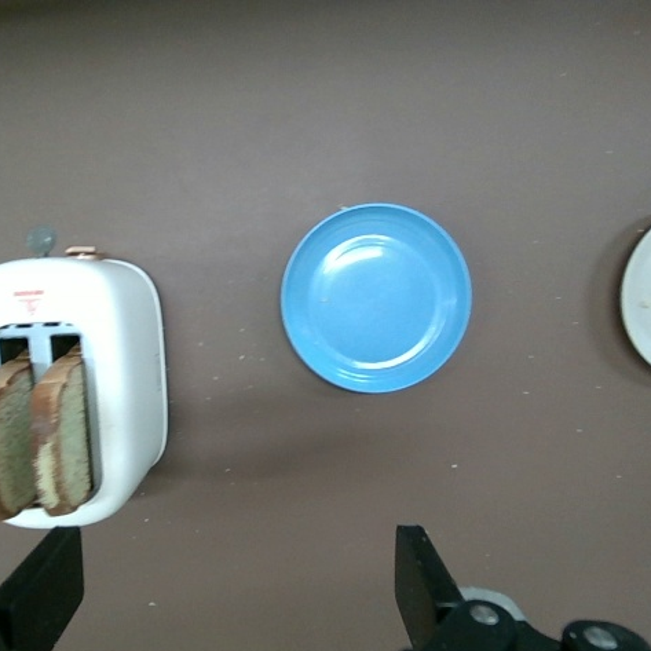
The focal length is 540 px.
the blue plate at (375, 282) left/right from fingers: 11.7 cm to the right
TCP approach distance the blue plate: 41.7 cm
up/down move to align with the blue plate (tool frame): 8.3 cm up
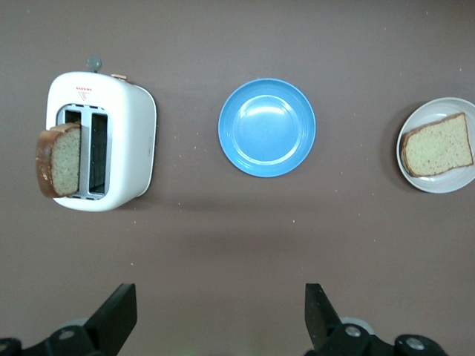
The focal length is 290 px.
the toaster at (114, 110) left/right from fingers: 18.4 cm to the left
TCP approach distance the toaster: 29.2 cm
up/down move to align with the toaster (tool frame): 14.6 cm up
